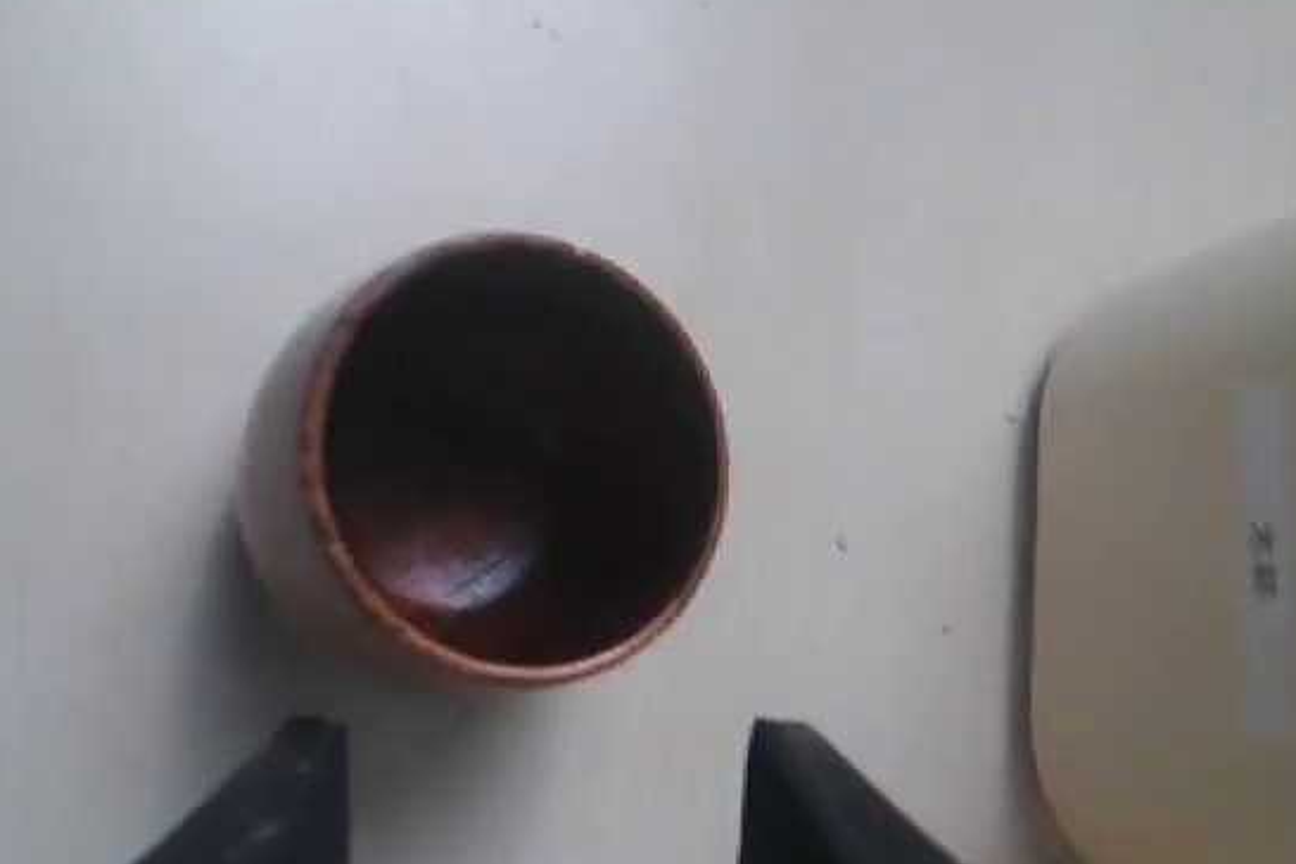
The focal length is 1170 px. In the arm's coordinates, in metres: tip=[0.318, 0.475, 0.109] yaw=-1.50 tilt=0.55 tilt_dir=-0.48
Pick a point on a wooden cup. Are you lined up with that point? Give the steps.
Wooden cup: pixel (485, 475)
Where the gripper would land: (359, 707)
Gap right in the image ≈ 0.022 m
Gap up in the image ≈ 0.047 m
Image right, in the arm's axes = (cos(yaw), sin(yaw)) = (cos(-1.50), sin(-1.50)) = (0.071, -0.997)
Image up, in the arm's axes = (-sin(yaw), cos(yaw)) = (0.997, 0.071)
Move = gap right × image right + gap up × image up = 0.022 × (0.071, -0.997) + 0.047 × (0.997, 0.071) = (0.048, -0.019) m
Target = tip + move = (0.318, 0.475) + (0.048, -0.019) = (0.366, 0.456) m
Distance to move = √(0.048² + (-0.019)²) = 0.052 m
Lined up (within 0.02 m)? 0.052 ≥ 0.02, so no
